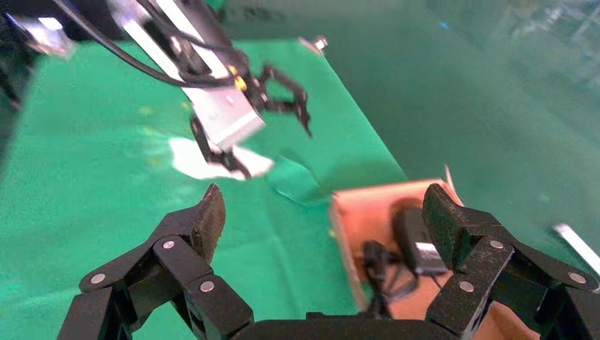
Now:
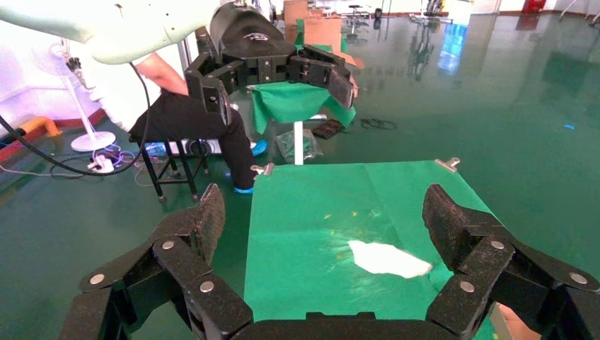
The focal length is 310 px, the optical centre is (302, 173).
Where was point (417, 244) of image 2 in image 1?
[260, 138]
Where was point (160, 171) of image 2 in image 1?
out of view
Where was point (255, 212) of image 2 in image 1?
[28, 110]
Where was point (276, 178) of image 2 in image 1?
[75, 63]
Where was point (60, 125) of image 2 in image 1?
out of view
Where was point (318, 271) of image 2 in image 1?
[119, 183]
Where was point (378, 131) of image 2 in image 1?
[261, 21]
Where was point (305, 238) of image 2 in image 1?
[106, 141]
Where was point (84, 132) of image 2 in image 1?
out of view
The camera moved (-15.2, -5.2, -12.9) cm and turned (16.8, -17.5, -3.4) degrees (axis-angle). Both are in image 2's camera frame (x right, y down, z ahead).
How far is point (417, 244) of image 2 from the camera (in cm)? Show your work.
In image 1: (260, 138)
Lens distortion: small
Without the rotation = (260, 138) rotated by (-16.8, 17.5, 3.4) degrees = (356, 231)
Disparity in x = 356 - 417 = -61 px
Pixels from centre = 356 - 302 = 54 px
Depth = (focal length * move right - pixels from centre * move ahead) / disparity = (310 * (-15.2) - 54 * (-12.9)) / (-61) = (-4712 - (-696.6)) / (-61) = -4015.4 / (-61) = 65.8 cm
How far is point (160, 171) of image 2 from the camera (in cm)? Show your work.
In image 1: out of view, so can't triangulate
Depth ~ 158.6 cm
